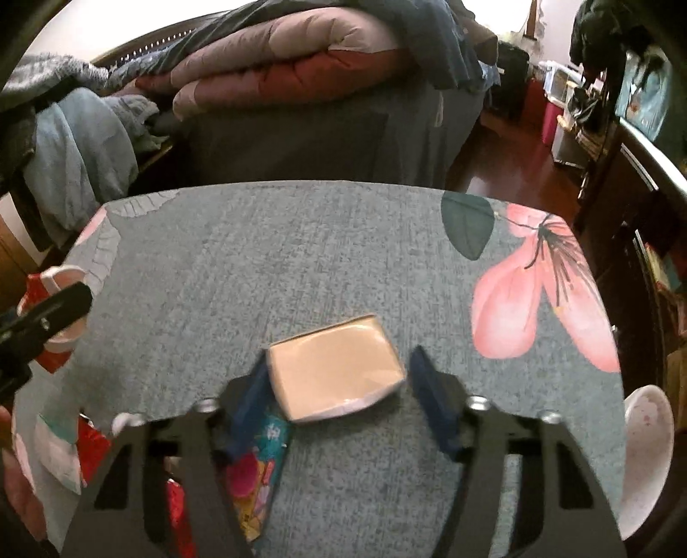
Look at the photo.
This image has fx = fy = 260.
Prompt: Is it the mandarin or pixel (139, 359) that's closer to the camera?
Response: can't see any mandarin

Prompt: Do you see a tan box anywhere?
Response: yes

